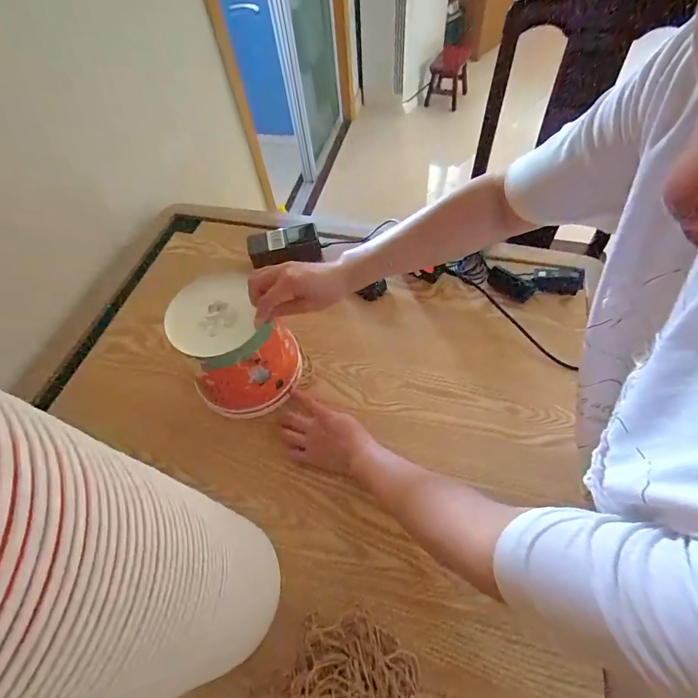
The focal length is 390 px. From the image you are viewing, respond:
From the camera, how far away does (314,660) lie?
404 mm

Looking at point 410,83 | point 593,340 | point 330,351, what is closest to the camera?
point 593,340

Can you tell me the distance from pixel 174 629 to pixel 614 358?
408 mm

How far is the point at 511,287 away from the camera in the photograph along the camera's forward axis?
66.3 centimetres

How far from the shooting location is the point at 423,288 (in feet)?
2.234

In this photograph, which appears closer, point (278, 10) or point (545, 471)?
point (545, 471)

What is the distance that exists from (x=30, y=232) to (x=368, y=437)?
107.9 cm

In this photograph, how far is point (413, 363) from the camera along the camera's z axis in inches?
24.17

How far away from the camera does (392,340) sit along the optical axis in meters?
0.644

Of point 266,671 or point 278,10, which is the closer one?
point 266,671

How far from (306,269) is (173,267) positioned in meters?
0.424

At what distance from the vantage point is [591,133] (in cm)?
32.2

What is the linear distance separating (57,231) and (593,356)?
1260mm

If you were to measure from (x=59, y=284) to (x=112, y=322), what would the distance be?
69.7cm

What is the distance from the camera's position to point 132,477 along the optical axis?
25.0cm

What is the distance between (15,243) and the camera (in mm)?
1014

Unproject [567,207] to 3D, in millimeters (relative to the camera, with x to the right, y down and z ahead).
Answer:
(212, -138, 375)

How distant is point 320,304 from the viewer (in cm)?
47.8

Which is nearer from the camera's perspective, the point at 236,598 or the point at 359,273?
the point at 236,598

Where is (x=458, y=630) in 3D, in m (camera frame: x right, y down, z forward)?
(0.122, 0.313, 0.429)

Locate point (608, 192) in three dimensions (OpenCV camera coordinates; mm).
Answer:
(227, -137, 339)

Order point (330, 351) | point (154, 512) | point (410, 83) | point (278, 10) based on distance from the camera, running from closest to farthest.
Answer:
point (154, 512) < point (330, 351) < point (278, 10) < point (410, 83)

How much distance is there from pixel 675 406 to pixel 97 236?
134.4 centimetres
